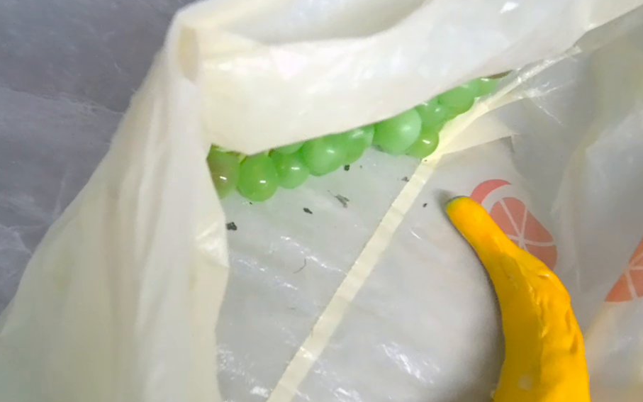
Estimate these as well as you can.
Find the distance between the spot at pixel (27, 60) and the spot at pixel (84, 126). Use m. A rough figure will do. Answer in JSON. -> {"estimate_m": 0.04}
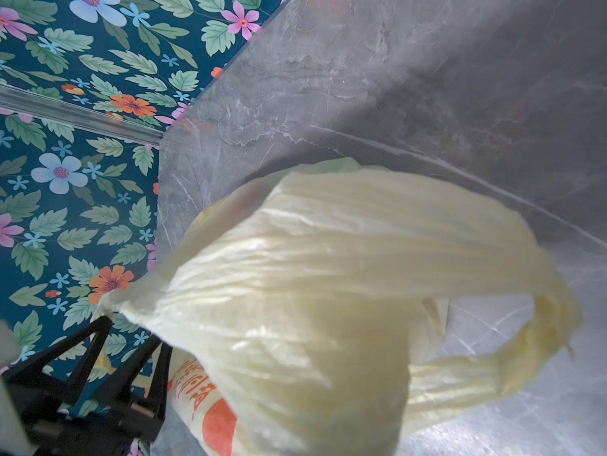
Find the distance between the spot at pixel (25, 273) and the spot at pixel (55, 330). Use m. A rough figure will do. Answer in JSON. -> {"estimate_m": 0.13}
